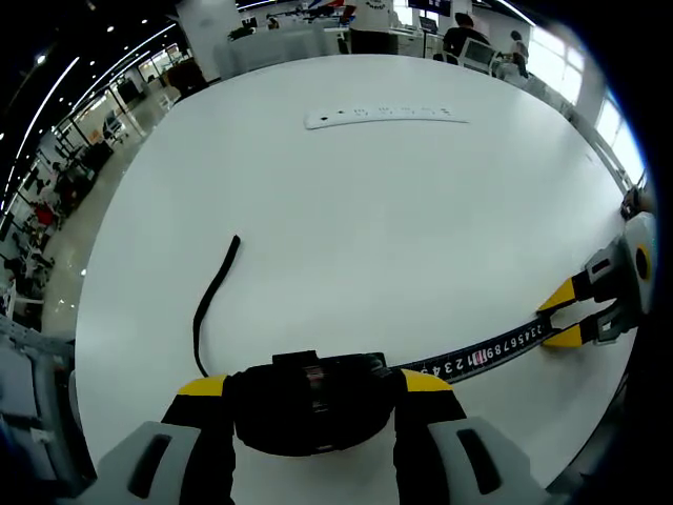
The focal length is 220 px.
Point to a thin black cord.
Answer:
[210,294]

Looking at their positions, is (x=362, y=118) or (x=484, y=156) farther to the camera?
(x=362, y=118)

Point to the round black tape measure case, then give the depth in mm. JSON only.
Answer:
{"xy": [311, 411], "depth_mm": 73}

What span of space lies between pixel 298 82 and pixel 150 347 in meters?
0.592

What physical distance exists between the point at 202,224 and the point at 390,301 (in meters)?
0.220

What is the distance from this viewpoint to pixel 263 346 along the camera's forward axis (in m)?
0.169

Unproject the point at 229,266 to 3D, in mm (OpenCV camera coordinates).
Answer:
(-90, 0, 202)

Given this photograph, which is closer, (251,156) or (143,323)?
(143,323)

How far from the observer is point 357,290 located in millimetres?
179

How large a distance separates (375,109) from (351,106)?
0.139 ft

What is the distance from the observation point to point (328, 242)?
0.200m

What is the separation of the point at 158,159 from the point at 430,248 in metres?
0.531

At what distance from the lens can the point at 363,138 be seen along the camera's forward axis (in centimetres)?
26.2

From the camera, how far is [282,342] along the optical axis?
16.9 cm

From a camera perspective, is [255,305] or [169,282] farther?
[169,282]

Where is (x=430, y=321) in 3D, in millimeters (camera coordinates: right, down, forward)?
(86, 44, 160)

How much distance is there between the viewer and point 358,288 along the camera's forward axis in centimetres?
17.9

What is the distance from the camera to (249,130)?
0.310 metres

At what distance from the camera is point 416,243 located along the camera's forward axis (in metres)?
0.189
